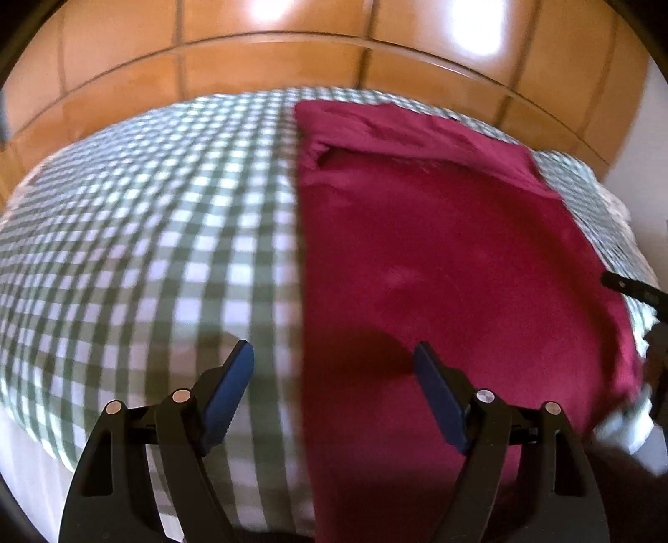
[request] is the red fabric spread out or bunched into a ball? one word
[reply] spread
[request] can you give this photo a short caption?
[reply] red cloth laid on checked fabric
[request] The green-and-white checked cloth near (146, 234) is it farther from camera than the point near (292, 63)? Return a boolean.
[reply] False
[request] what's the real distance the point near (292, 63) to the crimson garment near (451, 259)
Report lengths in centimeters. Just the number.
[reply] 49.3
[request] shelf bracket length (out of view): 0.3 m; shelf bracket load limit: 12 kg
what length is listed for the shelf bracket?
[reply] 0.3 m
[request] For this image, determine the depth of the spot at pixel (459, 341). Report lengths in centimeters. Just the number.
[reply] 13.6
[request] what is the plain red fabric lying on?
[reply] a green and white checked cloth
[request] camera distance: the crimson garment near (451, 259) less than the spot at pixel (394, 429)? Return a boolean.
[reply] False
